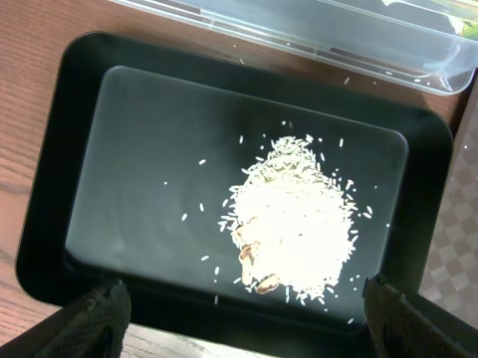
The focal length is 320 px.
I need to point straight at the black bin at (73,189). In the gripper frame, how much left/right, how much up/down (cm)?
13.1 to the left, 4.4 down

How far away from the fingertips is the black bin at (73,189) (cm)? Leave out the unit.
20.4

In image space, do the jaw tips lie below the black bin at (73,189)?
yes

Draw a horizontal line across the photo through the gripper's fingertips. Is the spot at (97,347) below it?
yes

